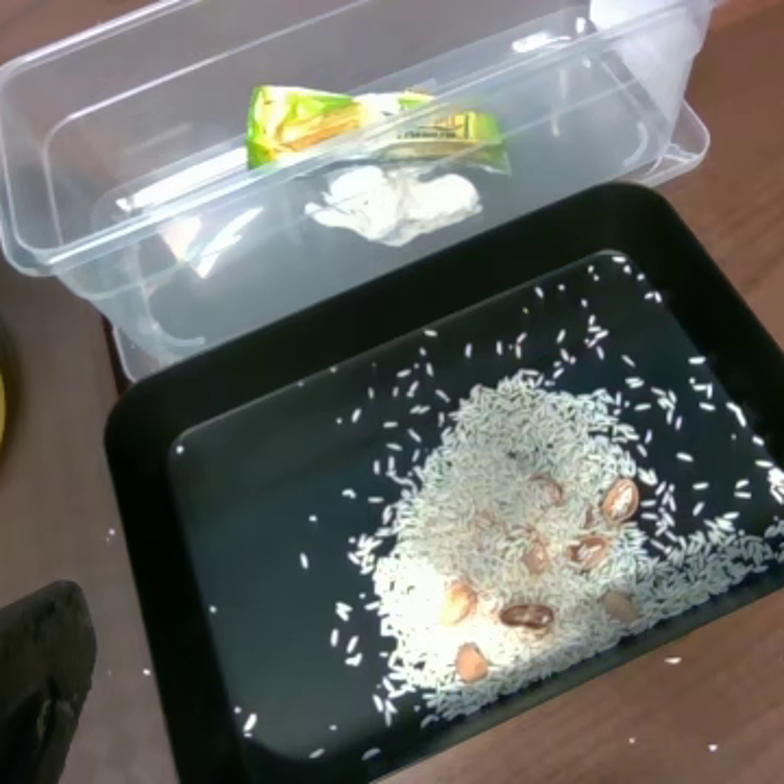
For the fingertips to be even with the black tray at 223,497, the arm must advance 0.198 metres.
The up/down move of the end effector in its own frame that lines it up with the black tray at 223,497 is 0.106 metres down.
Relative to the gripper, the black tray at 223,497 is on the left.
